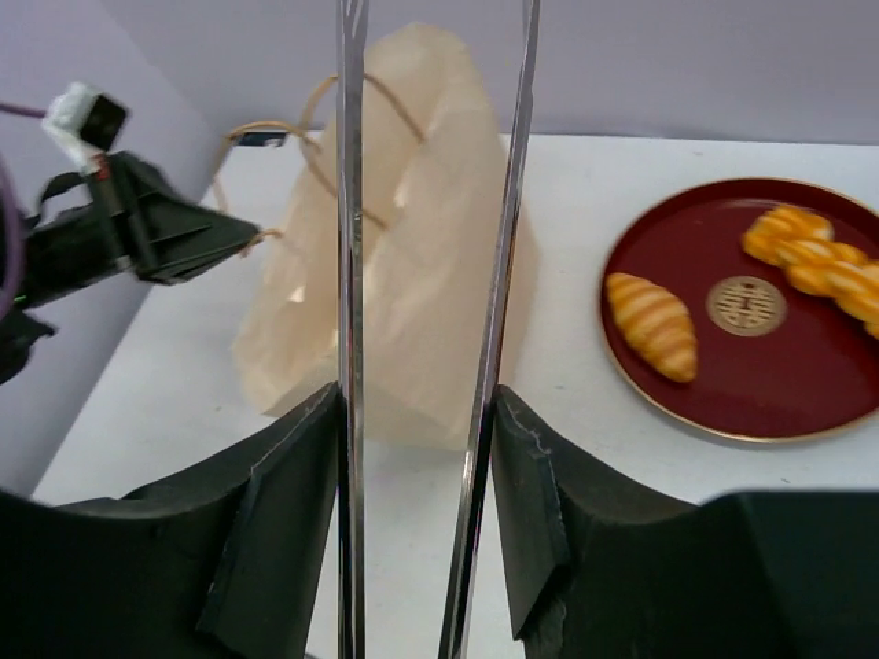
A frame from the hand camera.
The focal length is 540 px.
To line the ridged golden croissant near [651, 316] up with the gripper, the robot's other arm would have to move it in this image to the left.
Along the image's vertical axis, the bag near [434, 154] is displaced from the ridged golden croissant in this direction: up.
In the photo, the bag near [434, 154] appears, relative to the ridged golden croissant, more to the left.
